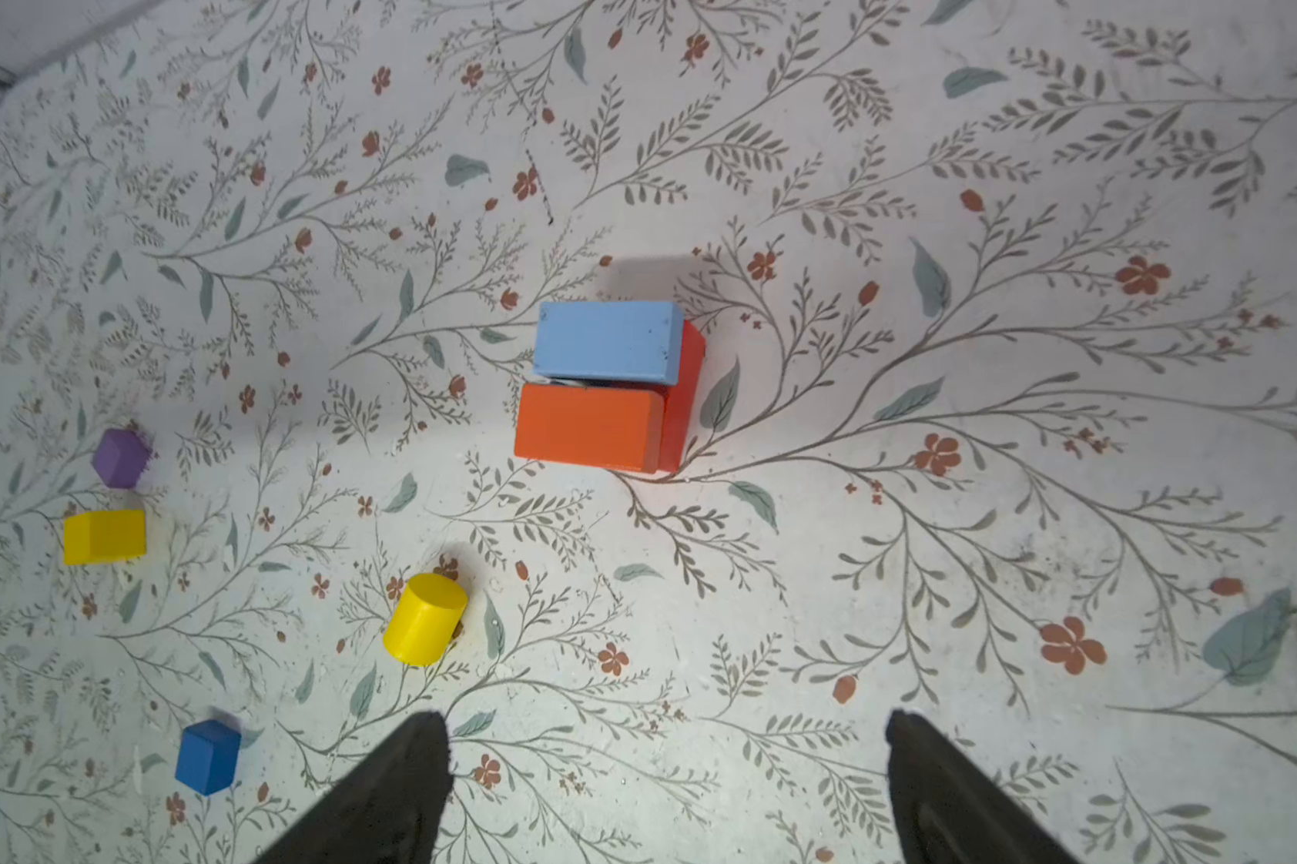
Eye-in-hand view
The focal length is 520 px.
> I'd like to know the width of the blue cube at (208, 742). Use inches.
About 1.3 in
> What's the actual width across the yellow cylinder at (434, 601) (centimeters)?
About 2.9 cm
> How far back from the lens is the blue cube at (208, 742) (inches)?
About 12.0 in
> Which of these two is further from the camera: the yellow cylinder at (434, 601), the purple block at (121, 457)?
The purple block
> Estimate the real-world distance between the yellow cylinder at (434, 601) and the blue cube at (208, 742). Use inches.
About 7.7 in
